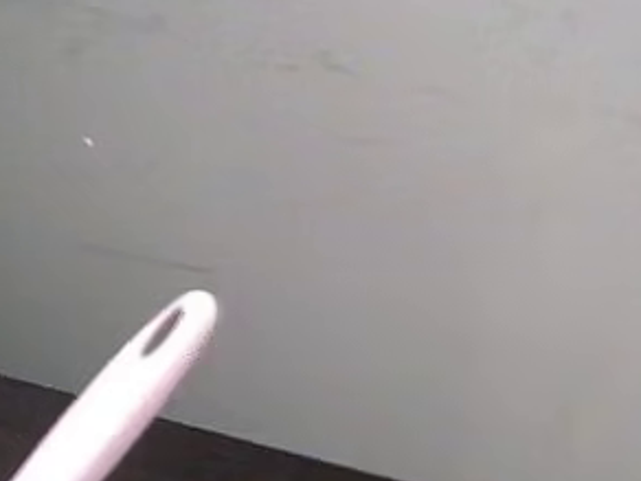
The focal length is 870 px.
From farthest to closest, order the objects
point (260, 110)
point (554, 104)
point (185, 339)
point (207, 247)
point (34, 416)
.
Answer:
1. point (207, 247)
2. point (260, 110)
3. point (554, 104)
4. point (34, 416)
5. point (185, 339)

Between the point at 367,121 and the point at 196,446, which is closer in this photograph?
the point at 196,446

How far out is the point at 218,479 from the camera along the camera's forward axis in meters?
0.37

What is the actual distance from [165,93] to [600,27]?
328 mm

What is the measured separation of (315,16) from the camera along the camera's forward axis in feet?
2.15

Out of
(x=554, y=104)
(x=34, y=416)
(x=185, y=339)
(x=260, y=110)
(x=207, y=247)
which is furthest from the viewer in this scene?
(x=207, y=247)

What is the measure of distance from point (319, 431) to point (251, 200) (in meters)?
0.22

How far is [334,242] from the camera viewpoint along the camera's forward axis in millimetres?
706

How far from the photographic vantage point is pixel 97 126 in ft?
2.35

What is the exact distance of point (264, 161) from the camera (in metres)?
0.70

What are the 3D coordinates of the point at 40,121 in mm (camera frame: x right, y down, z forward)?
(-231, -97, 727)

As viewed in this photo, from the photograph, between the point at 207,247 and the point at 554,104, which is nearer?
the point at 554,104

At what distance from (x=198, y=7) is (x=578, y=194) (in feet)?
1.04

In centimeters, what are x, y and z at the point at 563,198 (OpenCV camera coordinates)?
(18.3, -3.1, 65.9)

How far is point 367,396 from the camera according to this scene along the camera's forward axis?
745 millimetres

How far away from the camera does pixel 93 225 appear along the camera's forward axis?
0.75m

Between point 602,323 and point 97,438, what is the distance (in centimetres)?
59.5

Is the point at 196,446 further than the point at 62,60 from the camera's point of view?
No

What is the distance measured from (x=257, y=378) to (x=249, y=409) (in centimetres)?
3.4

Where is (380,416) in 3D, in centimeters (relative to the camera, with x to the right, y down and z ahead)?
(5.3, 15.5, 74.9)

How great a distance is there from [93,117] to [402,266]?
0.28 m

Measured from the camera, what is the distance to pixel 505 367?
0.71m

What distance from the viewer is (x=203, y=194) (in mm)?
717
